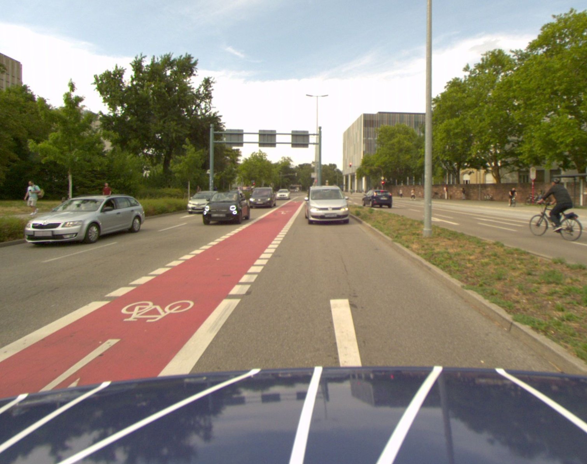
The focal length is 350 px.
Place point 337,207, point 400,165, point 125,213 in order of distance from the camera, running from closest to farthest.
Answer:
point 125,213, point 337,207, point 400,165

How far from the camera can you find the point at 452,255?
7.97 meters

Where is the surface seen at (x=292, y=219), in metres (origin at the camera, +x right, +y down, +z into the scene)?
(0.06, -0.72, 19.04)

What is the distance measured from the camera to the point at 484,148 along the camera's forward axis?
114 ft

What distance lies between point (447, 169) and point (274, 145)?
29.4 metres

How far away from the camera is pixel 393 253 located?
889 cm

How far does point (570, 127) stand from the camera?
2715 cm

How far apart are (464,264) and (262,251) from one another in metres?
5.13

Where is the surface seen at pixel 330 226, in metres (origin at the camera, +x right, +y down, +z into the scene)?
(1.75, -0.28, 16.05)

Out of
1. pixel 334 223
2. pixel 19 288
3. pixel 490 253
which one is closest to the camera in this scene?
pixel 19 288

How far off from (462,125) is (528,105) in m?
6.44

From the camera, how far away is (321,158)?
35053 millimetres

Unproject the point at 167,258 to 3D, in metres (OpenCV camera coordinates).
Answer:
(-3.15, 0.62, 9.39)

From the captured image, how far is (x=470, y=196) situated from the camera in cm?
4580

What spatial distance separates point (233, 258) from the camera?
29.7 feet

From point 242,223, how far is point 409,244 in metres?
8.81

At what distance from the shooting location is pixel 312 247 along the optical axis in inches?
398

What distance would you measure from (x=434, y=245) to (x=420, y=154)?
4283 centimetres

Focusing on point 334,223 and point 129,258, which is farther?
point 334,223

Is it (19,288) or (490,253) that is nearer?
(19,288)

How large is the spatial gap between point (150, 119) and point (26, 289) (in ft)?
130

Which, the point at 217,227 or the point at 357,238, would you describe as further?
the point at 217,227

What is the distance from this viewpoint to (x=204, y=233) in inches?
554
